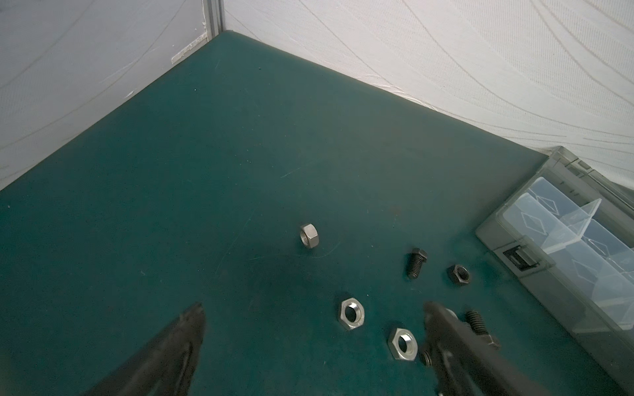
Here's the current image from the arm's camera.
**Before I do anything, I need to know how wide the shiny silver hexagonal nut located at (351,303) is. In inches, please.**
1.1

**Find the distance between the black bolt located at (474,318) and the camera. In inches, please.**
9.3

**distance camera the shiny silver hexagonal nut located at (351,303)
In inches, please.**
8.7

